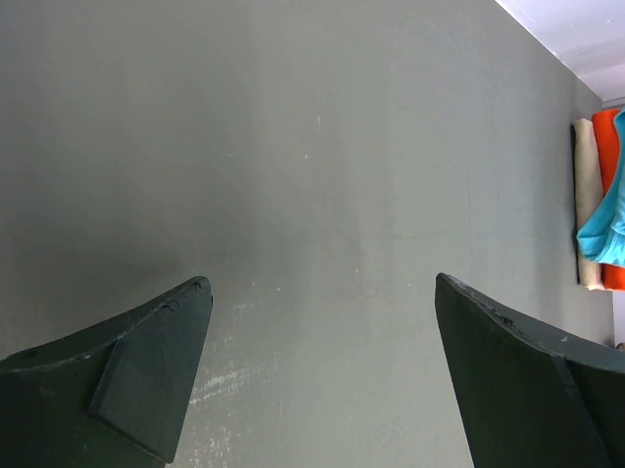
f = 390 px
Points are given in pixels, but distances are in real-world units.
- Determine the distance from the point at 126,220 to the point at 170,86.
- 59 millimeters.
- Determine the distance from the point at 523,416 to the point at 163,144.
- 153 millimeters.
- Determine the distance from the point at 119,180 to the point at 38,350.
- 82 millimeters.
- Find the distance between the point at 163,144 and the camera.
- 159 millimeters.
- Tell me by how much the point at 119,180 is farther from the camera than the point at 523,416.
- 66 millimeters.
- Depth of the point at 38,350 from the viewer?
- 80 millimeters.
